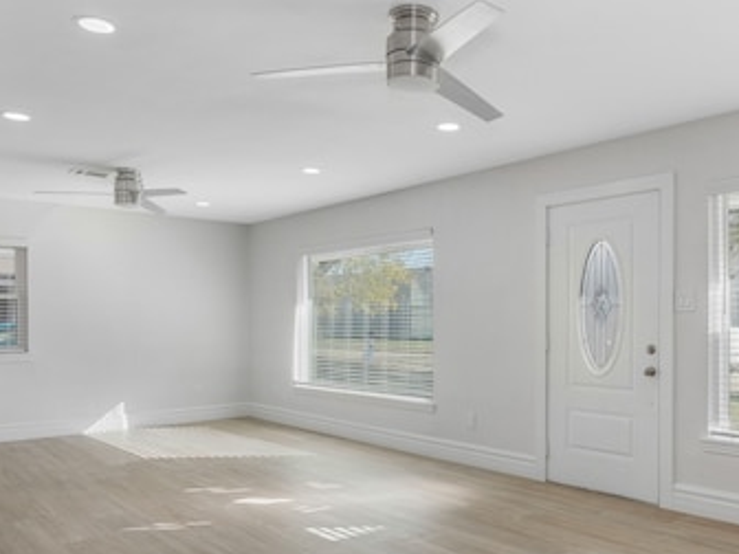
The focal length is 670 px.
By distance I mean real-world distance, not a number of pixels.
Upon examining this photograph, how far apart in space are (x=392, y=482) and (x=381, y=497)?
454 mm

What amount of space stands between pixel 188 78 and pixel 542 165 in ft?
8.82

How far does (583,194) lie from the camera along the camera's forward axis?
15.8 feet

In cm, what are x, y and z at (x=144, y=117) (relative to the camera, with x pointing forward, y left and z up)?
(452, 137, 98)

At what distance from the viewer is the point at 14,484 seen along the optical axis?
5404mm

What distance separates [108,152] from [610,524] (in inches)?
176

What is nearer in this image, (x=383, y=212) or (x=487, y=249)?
(x=487, y=249)

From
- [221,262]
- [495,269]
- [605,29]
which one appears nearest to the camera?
[605,29]

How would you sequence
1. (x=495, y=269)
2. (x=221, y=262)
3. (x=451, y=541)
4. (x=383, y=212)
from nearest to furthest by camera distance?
(x=451, y=541) → (x=495, y=269) → (x=383, y=212) → (x=221, y=262)

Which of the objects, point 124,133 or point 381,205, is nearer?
point 124,133

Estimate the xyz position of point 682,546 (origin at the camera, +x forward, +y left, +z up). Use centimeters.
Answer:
(342, -172, -148)

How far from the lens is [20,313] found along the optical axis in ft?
24.6

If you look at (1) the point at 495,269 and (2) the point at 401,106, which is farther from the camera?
(1) the point at 495,269

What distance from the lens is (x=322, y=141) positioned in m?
4.91

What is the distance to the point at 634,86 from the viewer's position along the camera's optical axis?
360 cm

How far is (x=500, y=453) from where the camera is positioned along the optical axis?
17.6ft

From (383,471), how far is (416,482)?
1.55 ft

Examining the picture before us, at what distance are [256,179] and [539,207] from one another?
8.39 feet

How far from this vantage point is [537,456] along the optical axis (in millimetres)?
5053

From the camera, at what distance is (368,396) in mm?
6862

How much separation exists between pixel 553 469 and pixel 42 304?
5577mm

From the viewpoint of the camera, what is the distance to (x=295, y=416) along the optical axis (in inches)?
313

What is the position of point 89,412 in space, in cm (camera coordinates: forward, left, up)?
(777, 302, -151)
